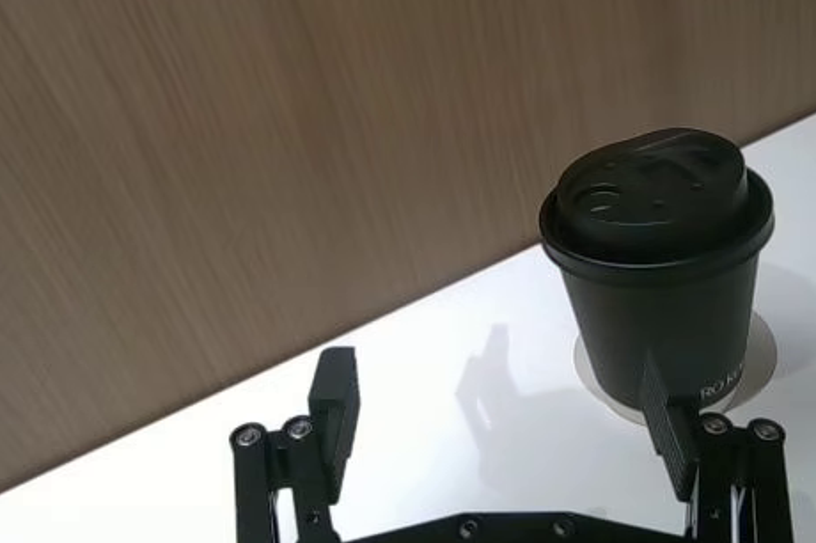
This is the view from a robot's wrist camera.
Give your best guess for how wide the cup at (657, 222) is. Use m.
0.079 metres.
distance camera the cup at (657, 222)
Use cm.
24.4 centimetres.
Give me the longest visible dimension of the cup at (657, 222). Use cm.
11.2 centimetres.
